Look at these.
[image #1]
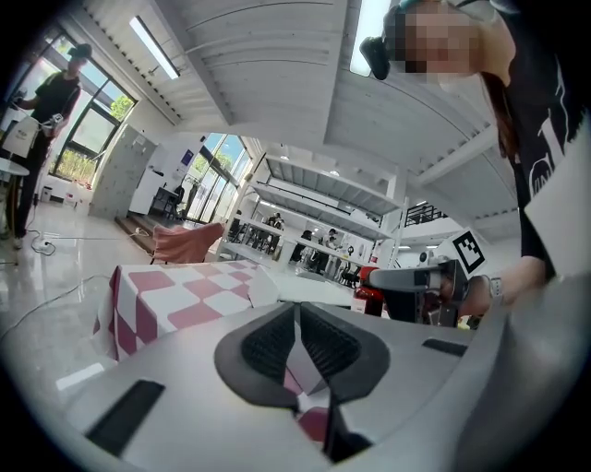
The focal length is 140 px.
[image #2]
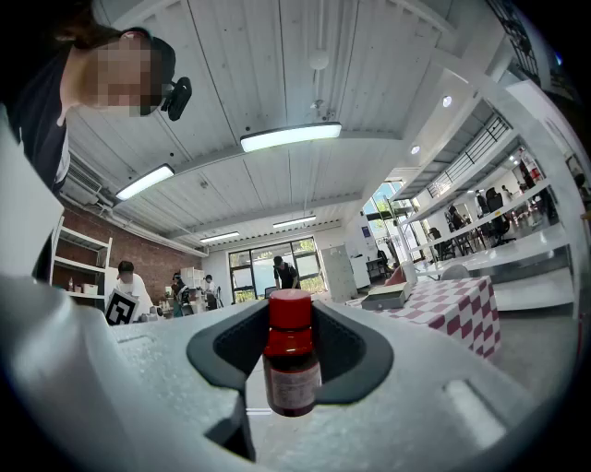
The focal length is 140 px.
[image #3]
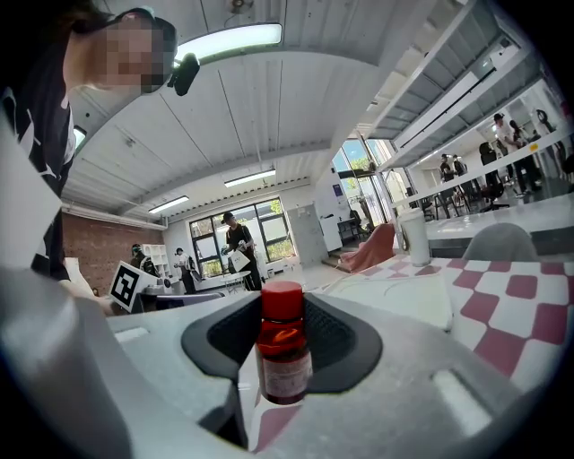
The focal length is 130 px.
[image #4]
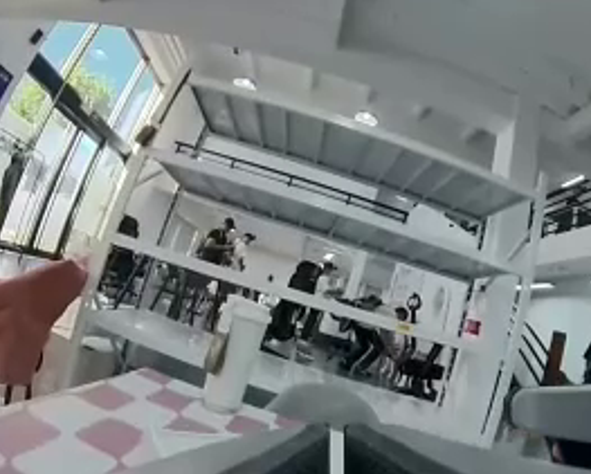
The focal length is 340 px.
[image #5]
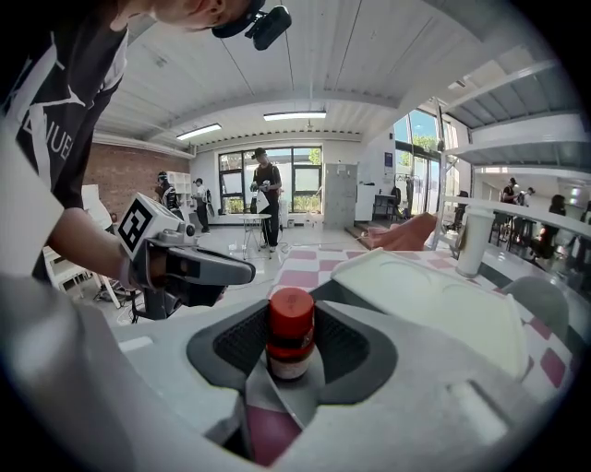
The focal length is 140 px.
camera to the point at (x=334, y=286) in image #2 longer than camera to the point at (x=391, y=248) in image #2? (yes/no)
No.
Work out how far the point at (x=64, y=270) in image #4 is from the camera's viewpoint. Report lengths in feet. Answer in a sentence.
The point at (x=64, y=270) in image #4 sits 4.1 ft from the camera.
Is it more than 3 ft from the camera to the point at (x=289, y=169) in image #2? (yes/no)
Yes.
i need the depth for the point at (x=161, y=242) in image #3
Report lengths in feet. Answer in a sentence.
The camera sees the point at (x=161, y=242) in image #3 at a depth of 13.0 ft.
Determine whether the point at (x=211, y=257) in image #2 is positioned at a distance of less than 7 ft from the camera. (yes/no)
No.
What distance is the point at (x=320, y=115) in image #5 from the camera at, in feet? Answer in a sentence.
The scene depth at the point at (x=320, y=115) in image #5 is 7.0 ft.
